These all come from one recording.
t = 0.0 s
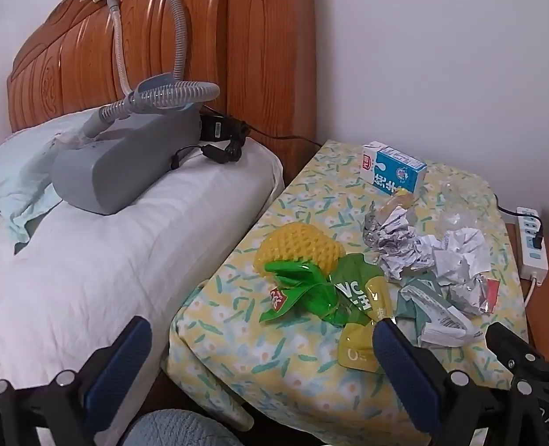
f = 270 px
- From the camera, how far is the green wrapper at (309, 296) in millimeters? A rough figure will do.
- About 236 millimeters.
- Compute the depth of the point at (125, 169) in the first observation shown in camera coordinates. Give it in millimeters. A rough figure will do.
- About 319 millimeters.
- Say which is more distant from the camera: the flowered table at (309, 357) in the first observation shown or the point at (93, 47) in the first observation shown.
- The point at (93, 47) in the first observation shown.
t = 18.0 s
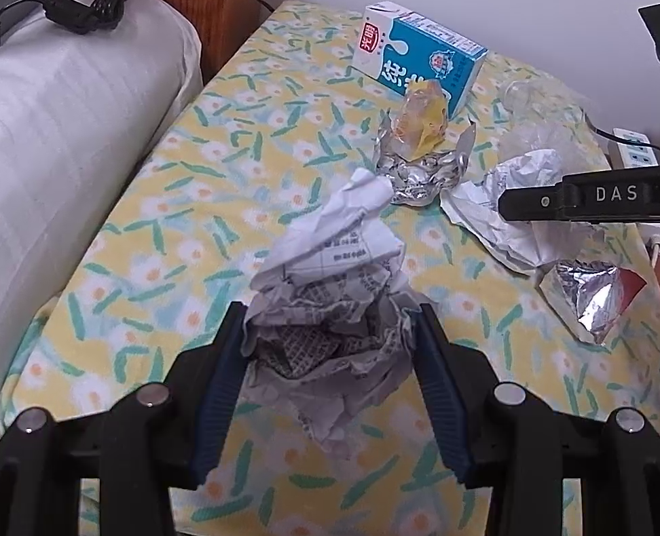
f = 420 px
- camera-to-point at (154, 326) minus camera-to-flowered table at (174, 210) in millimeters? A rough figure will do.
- About -39 millimeters.
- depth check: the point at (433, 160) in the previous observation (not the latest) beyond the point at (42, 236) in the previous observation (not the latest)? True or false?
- True.
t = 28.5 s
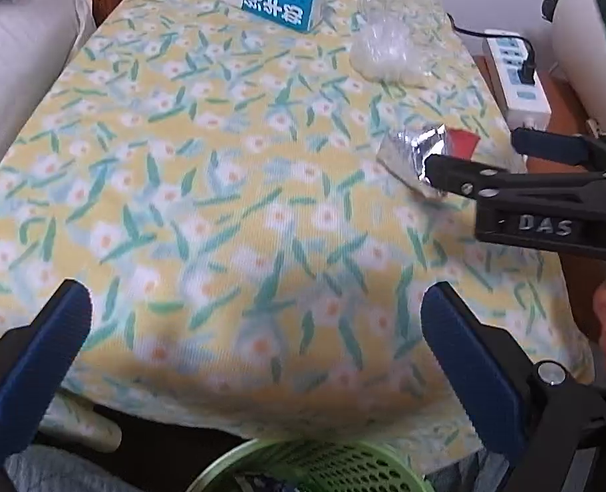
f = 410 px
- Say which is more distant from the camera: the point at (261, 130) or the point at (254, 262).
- The point at (261, 130).
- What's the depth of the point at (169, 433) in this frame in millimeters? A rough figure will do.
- About 364 millimeters.
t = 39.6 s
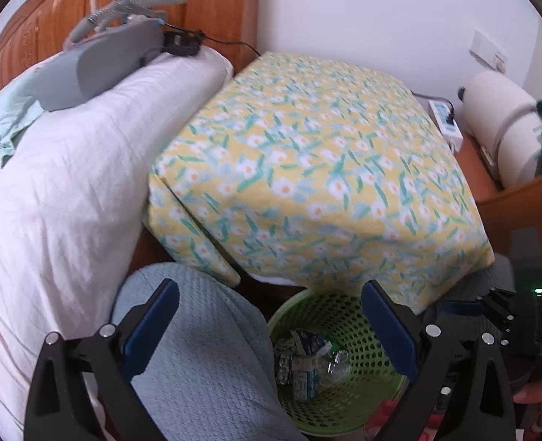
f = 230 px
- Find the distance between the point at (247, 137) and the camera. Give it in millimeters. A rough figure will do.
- About 234 millimeters.
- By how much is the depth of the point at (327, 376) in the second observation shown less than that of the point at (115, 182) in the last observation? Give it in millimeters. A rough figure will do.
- 66 millimeters.
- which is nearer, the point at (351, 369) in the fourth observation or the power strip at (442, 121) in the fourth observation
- The power strip at (442, 121) in the fourth observation.
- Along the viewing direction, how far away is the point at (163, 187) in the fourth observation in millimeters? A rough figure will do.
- About 214 millimeters.
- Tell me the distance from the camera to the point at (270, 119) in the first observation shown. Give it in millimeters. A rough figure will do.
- About 480 millimeters.
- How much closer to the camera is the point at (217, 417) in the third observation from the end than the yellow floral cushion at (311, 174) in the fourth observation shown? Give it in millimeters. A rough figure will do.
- 122 millimeters.
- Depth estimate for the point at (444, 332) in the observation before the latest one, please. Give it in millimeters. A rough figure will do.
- About 103 millimeters.
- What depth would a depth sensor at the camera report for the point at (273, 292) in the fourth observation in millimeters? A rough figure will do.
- About 387 millimeters.
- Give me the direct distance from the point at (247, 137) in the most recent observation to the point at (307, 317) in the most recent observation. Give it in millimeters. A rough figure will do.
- About 418 millimeters.
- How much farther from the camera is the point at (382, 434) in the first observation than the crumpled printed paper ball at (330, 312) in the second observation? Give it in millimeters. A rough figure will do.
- 74 millimeters.
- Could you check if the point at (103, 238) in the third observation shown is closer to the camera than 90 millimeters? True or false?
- False.
